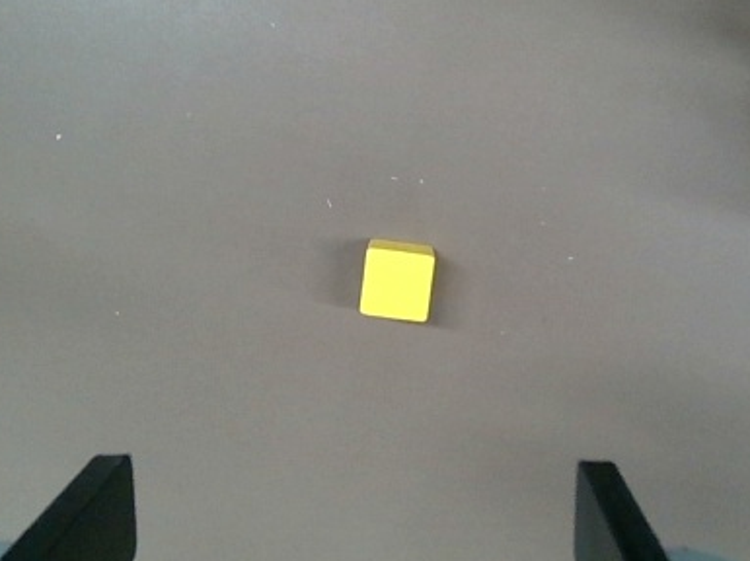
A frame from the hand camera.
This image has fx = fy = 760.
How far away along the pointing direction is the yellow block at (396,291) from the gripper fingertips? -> ~37.0 centimeters
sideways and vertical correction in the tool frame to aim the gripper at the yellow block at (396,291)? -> right 0.3 centimeters; down 4.4 centimeters
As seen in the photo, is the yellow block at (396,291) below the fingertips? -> no
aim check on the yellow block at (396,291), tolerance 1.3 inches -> no
